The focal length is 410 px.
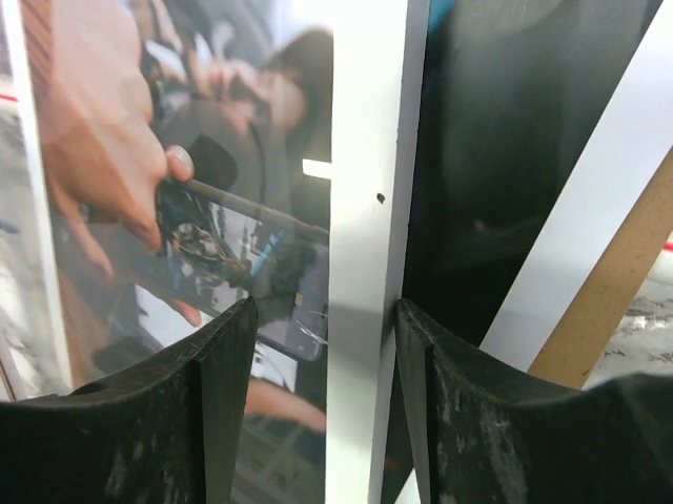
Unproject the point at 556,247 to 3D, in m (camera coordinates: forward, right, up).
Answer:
(0.118, 0.063, 0.002)

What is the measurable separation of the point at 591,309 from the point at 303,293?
10.6 cm

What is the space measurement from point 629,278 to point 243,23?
0.489 feet

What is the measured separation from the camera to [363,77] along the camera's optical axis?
0.122 m

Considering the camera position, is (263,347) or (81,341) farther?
(81,341)

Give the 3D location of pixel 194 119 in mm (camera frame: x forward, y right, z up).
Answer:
(174, -62, 58)

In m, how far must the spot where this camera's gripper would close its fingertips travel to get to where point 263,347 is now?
0.067

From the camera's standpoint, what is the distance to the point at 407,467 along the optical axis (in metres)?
0.183

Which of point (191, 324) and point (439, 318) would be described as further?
point (191, 324)

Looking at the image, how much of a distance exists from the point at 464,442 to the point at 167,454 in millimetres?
53

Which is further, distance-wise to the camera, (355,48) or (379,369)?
(379,369)

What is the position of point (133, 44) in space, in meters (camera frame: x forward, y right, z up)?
(0.177, -0.090, 0.091)

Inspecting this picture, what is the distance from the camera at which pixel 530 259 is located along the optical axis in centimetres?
12.3

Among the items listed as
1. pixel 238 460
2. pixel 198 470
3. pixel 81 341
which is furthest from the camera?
pixel 81 341

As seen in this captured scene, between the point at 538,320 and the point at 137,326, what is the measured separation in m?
0.231

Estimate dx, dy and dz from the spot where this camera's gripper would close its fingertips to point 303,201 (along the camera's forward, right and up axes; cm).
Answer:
(1.1, -0.8, 4.0)

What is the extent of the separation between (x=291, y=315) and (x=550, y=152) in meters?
0.121

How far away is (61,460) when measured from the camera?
0.052 m

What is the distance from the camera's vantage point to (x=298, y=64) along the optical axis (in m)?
0.141

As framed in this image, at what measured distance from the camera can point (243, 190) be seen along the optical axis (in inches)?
6.83

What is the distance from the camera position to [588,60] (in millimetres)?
100

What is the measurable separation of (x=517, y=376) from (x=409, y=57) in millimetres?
88

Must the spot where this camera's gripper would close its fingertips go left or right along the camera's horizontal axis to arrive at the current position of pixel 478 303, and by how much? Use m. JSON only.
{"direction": "right", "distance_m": 0.052}

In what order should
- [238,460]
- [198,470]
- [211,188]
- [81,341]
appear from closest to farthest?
1. [198,470]
2. [211,188]
3. [238,460]
4. [81,341]

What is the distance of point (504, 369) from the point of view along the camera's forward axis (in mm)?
83

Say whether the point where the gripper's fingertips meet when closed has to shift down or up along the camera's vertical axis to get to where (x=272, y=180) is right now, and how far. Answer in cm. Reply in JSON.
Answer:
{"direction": "up", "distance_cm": 4.9}

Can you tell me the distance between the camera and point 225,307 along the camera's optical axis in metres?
0.207
